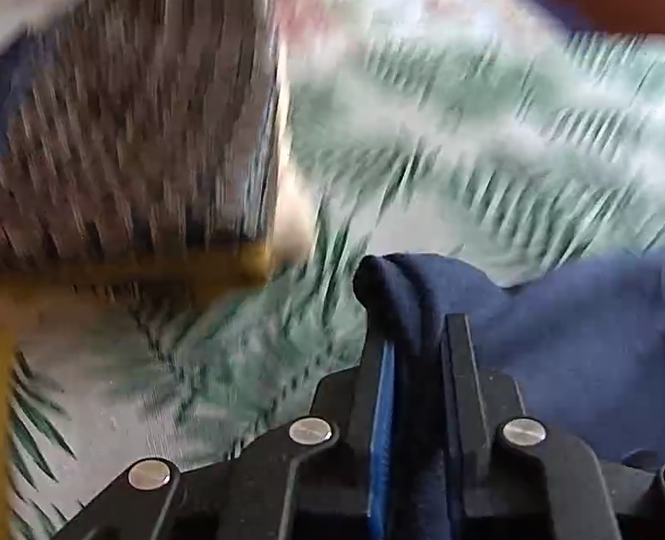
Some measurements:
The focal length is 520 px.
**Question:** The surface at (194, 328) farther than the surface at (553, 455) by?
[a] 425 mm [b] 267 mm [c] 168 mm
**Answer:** [c] 168 mm

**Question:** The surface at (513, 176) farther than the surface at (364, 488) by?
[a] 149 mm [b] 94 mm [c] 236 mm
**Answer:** [c] 236 mm

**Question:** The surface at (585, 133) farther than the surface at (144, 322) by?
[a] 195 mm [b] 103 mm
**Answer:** [b] 103 mm

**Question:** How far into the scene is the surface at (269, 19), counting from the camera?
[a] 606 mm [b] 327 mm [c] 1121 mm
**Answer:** [b] 327 mm

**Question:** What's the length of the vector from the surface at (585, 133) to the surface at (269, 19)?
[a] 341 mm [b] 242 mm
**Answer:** [b] 242 mm

